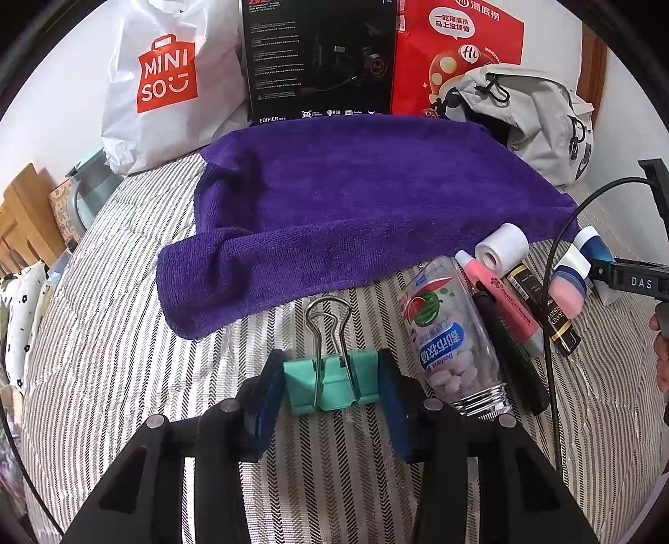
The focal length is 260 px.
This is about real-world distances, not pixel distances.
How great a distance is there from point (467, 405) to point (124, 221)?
34.0cm

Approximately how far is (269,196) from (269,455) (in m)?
0.189

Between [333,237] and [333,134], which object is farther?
[333,134]

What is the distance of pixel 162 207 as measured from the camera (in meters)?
0.217

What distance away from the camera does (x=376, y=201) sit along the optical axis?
0.643 feet

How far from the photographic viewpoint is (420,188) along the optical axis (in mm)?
211

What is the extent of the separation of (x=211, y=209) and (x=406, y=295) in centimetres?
12.8

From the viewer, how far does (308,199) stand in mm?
197

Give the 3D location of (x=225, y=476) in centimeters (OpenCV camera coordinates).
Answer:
(-2.5, 4.4, 4.5)

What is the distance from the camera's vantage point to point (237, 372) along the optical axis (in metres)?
0.121

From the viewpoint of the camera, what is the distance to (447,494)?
0.038m

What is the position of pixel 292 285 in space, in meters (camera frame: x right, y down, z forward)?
(-0.021, -0.003, 0.141)

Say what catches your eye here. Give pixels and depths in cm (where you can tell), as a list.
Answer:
- purple towel (355,209): 18.9 cm
- black box (317,58)
- red bag (451,54)
- clear pill bottle (447,339)
- white Miniso bag (167,83)
- white roll (501,247): 13.6 cm

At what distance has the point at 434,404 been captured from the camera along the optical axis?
7.3 cm

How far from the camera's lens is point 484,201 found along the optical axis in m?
0.204

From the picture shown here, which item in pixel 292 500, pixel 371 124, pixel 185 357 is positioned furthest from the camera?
pixel 371 124

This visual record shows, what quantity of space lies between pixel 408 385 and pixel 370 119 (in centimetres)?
29.6

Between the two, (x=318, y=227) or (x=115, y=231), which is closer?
(x=318, y=227)
